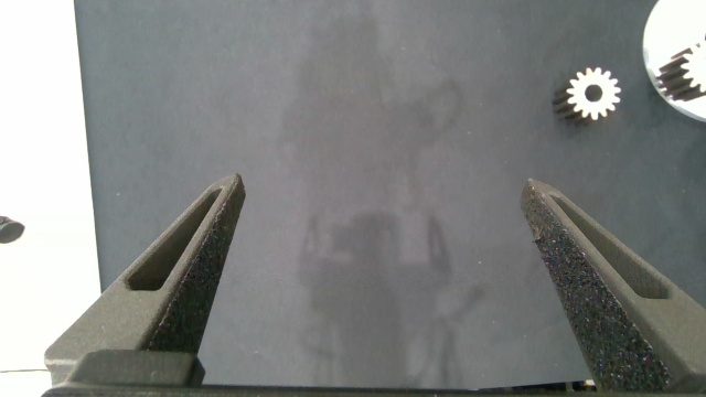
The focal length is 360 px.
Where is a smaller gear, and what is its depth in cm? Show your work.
Location: (585, 100)
Endpoints: (577, 73), (595, 120)
Apparent size = √((595 - 577)² + (120 - 73)²) = 50 px
Real size ≈ 4.1 cm
Depth = focal length × real size / apparent size = 360 × 4.1 / 50 = 29.5 cm
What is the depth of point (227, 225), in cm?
10.8
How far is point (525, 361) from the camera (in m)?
0.316
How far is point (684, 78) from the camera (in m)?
0.285
